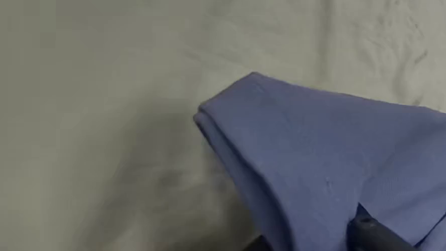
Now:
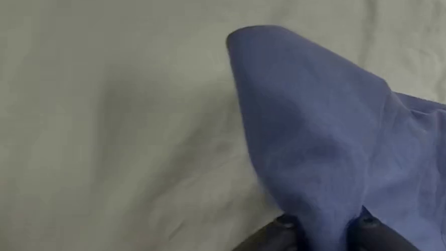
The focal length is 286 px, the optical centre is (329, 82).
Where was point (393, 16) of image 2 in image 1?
[348, 6]
